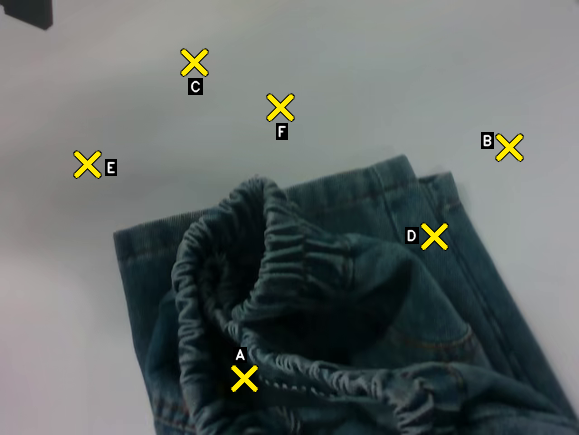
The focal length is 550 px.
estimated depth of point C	356 mm
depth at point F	341 mm
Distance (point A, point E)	169 mm
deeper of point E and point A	point E
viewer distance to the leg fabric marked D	294 mm
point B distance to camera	327 mm
